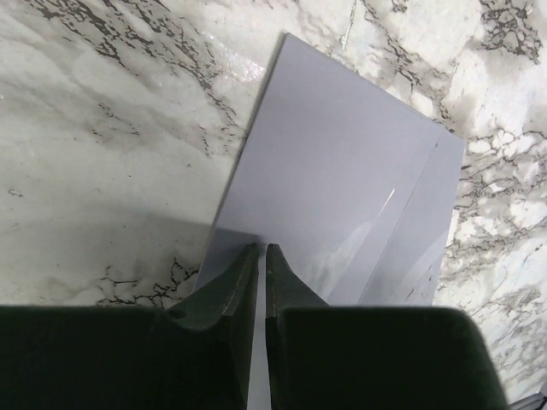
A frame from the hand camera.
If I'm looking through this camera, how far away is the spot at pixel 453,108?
It's about 18.3 cm away.
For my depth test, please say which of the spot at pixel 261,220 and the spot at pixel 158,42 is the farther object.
The spot at pixel 261,220 lies farther out.
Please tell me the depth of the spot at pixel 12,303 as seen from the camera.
11.3 cm or so.
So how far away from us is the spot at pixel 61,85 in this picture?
9.6 cm, roughly.
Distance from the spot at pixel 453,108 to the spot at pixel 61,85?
18.2 cm
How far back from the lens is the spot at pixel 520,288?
Estimated at 34.8 cm.
